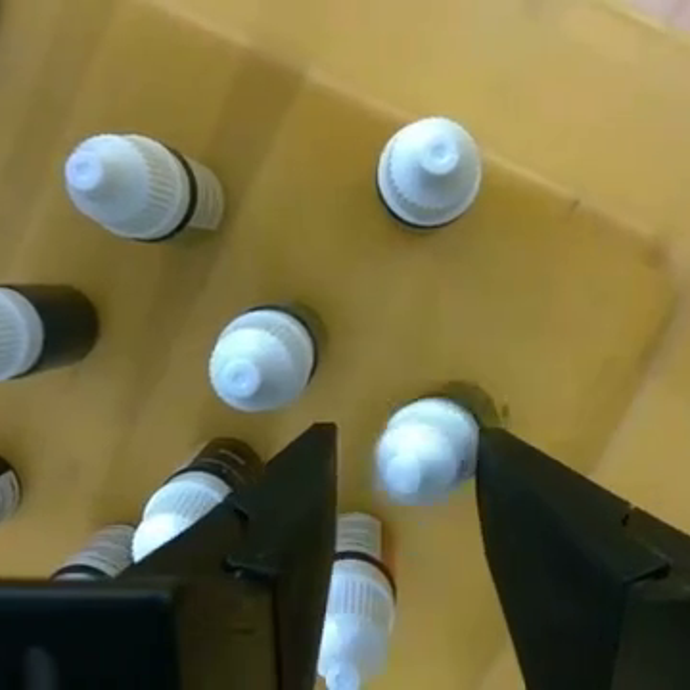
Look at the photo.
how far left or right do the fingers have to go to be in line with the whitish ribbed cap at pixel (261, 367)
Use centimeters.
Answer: Left 2.6 centimeters
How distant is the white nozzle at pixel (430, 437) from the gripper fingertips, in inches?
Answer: Approximately 0.5 inches
